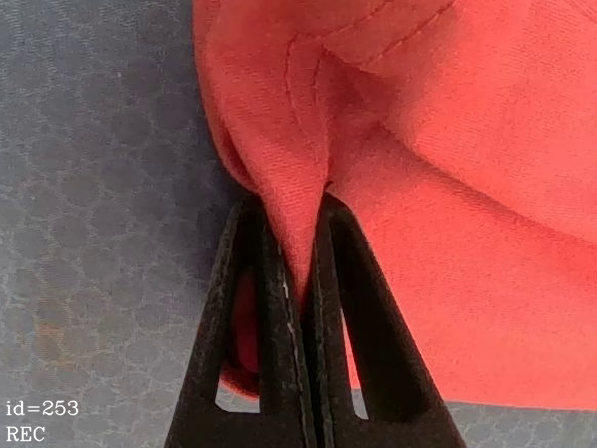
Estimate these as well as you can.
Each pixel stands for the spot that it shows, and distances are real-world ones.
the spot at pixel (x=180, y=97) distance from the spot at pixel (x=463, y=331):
3.0 inches
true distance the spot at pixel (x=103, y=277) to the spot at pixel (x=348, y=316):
1.9 inches
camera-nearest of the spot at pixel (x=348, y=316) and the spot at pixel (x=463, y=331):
the spot at pixel (x=348, y=316)
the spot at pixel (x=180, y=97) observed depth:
4.6 inches
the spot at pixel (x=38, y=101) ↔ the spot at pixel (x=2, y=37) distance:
0.5 inches
